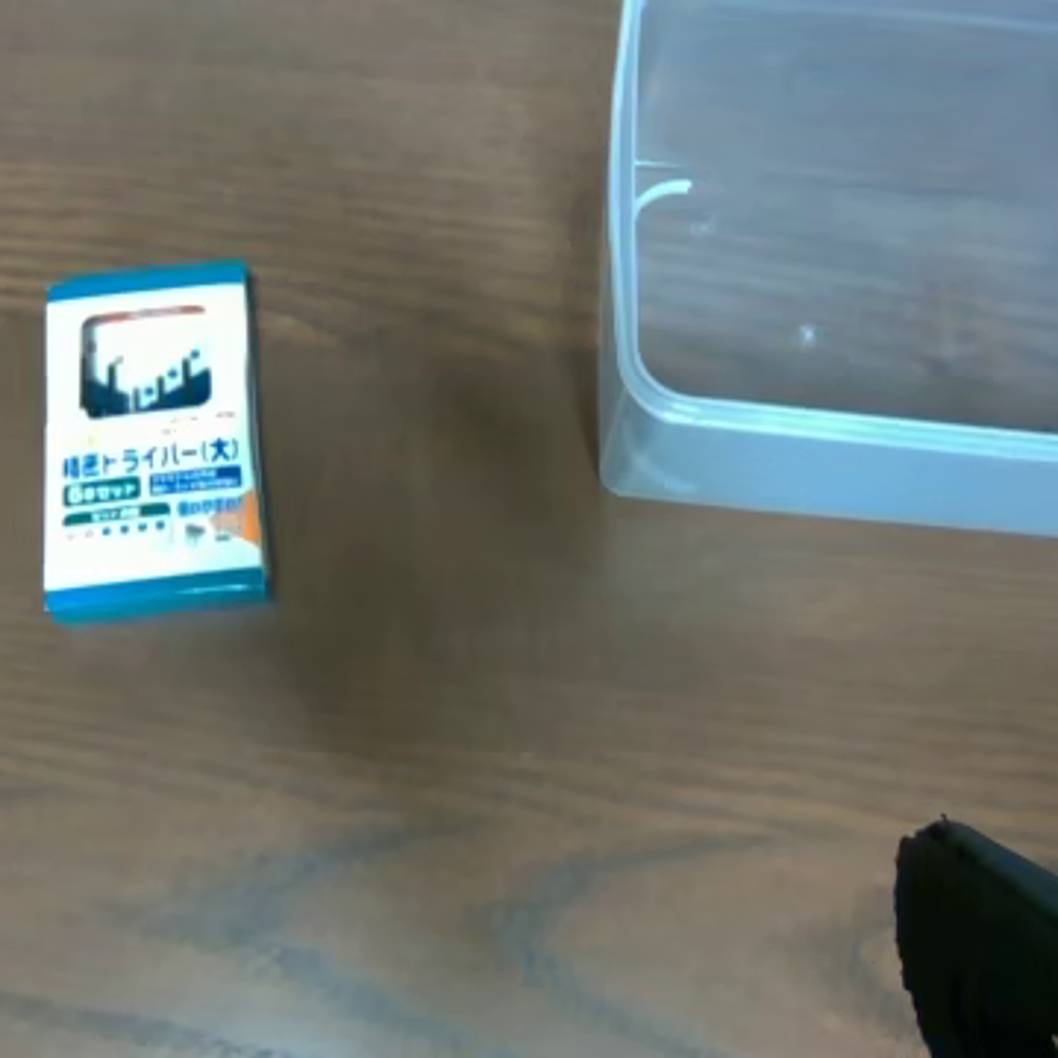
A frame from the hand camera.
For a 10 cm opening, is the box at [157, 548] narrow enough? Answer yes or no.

yes

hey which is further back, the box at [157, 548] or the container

container

